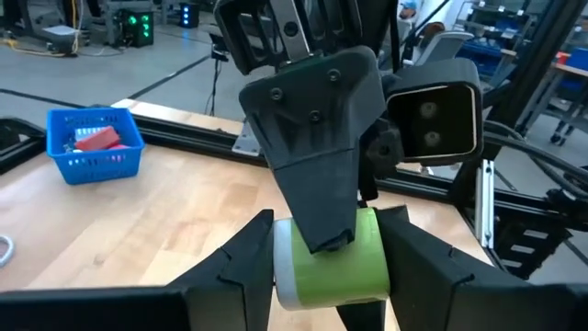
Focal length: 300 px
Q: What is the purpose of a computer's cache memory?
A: Cache memory stores frequently used data so that the processor can access it quickly.
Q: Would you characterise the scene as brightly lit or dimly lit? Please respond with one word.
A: Bright
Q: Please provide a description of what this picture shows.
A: Black robotic grippers hold a green and white object above a light wooden work surface, with a blue basket to the left and a workshop-like room in the background.
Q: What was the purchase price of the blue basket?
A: The photo cannot show that.
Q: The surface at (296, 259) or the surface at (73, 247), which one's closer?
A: The surface at (296, 259)
